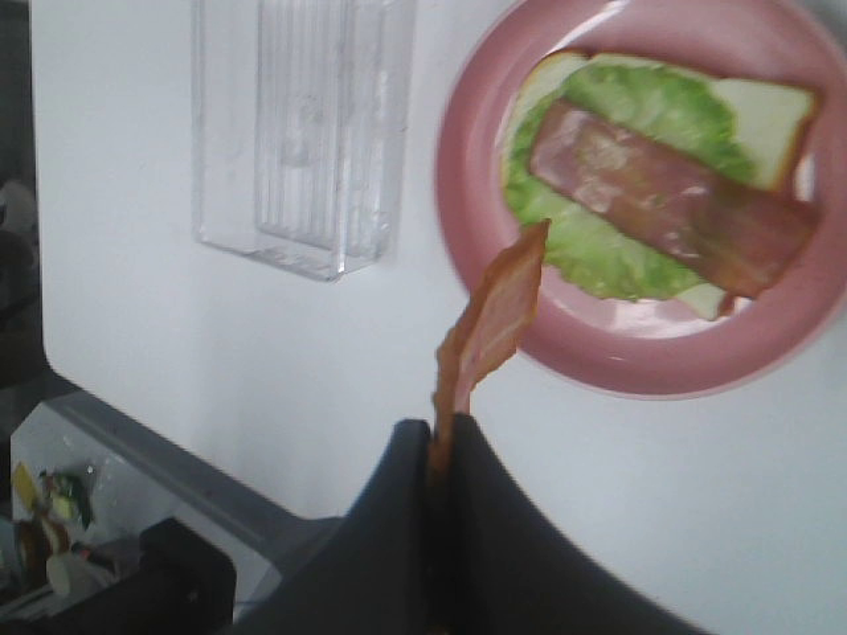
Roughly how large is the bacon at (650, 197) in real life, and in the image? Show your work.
Real size ≈ 12.5 cm
Opposite edges: (534, 148), (793, 259)
Apparent size = sqrt((793 - 534)^2 + (259 - 148)^2) = 282 px
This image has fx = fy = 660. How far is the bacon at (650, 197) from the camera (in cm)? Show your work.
Depth = focal length * real size / apparent size = 660 * 12.5 / 282 = 29.3 cm
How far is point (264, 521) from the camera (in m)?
1.037
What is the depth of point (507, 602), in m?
0.065
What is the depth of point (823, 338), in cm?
30.0
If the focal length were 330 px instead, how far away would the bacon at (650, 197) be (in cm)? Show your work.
Depth = focal length * real size / apparent size = 330 * 12.5 / 282 = 14.6 cm
